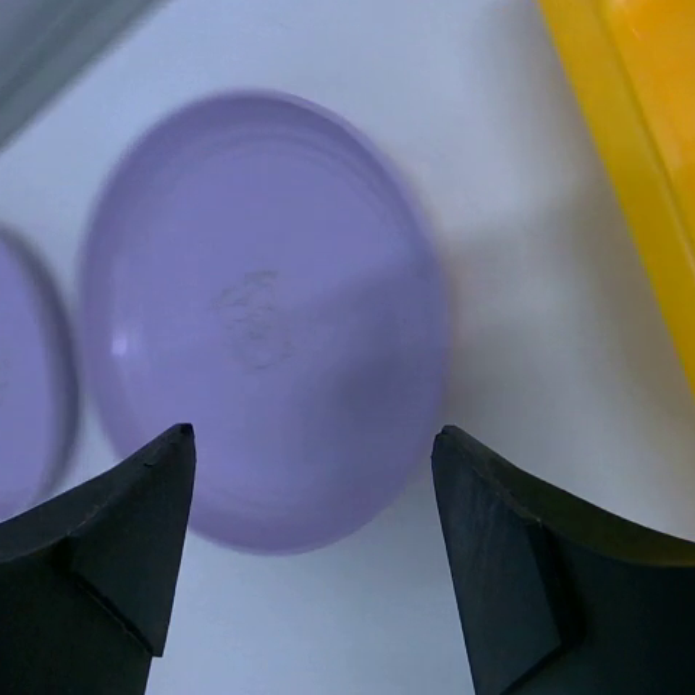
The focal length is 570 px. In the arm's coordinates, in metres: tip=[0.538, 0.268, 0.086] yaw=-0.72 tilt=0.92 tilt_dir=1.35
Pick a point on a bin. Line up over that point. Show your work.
Bin: at (676, 217)
Going straight down, the gripper lands at: (427, 396)
Offset right in the picture ≈ 0.079 m
Offset up in the picture ≈ 0.059 m
Picture right, in the arm's axes = (cos(yaw), sin(yaw)) = (cos(-0.72), sin(-0.72)) = (0.752, -0.659)
Picture up, in the arm's axes = (-sin(yaw), cos(yaw)) = (0.659, 0.752)
Move = offset right * picture right + offset up * picture up = 0.079 * (0.752, -0.659) + 0.059 * (0.659, 0.752) = (0.098, -0.008) m
Target = tip + move = (0.538, 0.268) + (0.098, -0.008) = (0.636, 0.260) m
Distance to move = sqrt(0.098^2 + (-0.008)^2) = 0.098 m
Lined up before the move (within 0.02 m)? 0.098 >= 0.02, so no
